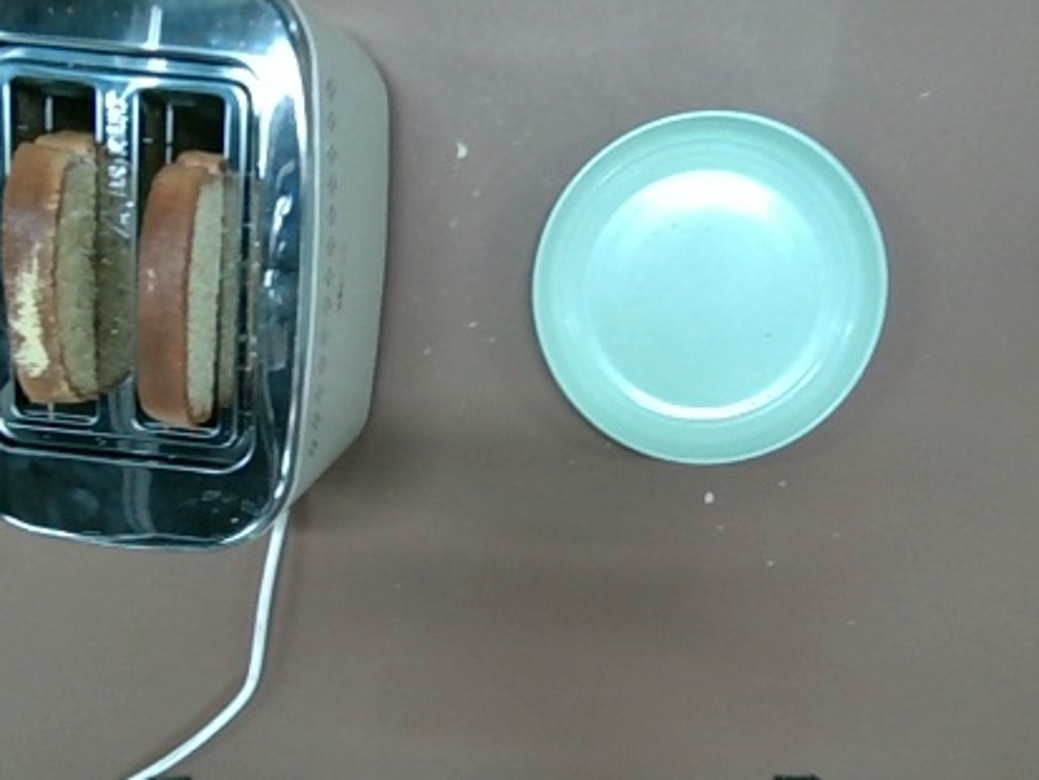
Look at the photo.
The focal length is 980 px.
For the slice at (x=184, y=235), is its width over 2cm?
yep
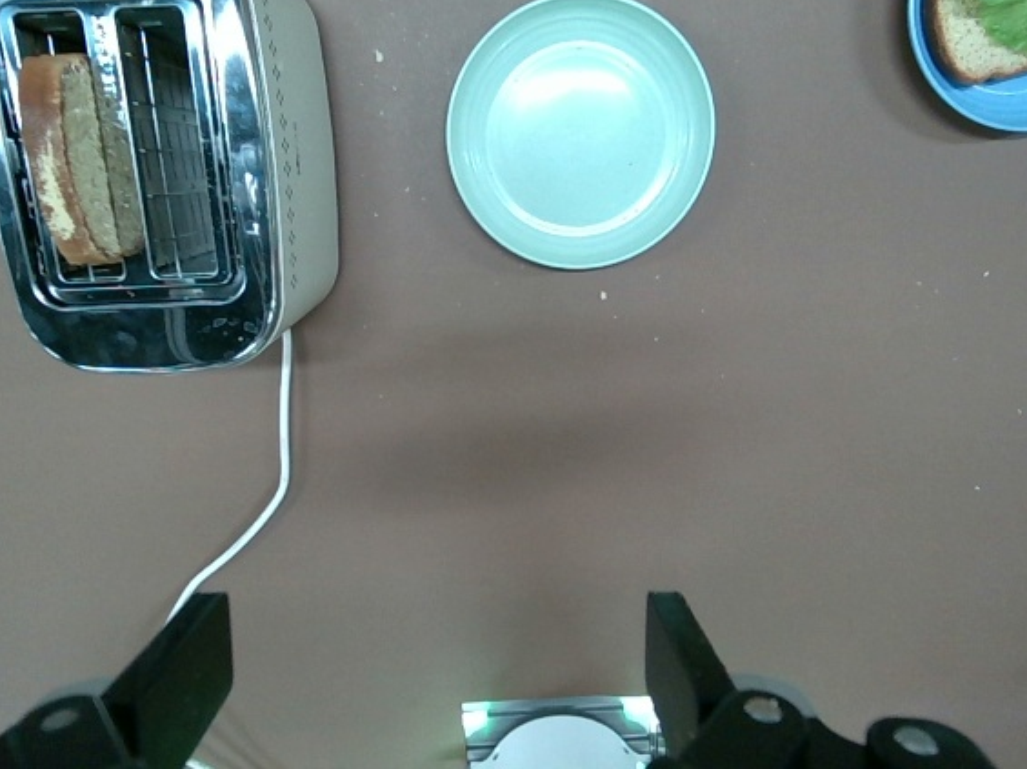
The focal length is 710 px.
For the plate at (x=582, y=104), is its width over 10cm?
yep
